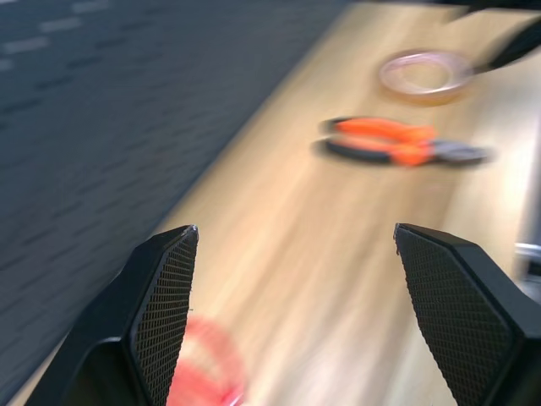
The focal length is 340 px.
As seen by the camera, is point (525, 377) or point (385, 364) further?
point (385, 364)

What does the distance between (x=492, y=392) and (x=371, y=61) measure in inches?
17.52

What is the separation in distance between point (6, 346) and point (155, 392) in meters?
0.255

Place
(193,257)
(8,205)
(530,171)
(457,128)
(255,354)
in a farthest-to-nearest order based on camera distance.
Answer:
(457,128)
(530,171)
(255,354)
(8,205)
(193,257)

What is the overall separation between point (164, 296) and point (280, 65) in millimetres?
386

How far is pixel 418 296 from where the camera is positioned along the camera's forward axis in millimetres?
92

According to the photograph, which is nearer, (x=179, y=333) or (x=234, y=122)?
(x=179, y=333)

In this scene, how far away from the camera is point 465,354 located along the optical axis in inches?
2.73

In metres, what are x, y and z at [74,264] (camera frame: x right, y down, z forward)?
(-0.157, 0.048, 0.264)

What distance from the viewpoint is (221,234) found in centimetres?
31.3

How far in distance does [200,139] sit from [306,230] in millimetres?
139

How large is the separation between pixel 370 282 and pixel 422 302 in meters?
0.181

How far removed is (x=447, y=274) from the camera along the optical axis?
7.6 cm

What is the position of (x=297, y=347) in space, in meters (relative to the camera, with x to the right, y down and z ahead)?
(0.020, 0.104, 0.242)

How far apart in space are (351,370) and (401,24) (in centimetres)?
47.5

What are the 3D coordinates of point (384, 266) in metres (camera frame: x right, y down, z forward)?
(0.092, 0.050, 0.269)

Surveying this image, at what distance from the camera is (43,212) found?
8.95 inches

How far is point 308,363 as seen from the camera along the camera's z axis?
0.235 meters

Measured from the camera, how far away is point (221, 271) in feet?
0.951

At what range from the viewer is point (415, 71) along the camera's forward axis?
41.1 cm

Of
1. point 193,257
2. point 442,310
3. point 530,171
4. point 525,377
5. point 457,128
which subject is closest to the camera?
point 525,377

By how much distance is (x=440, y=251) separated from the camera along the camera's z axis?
79 mm
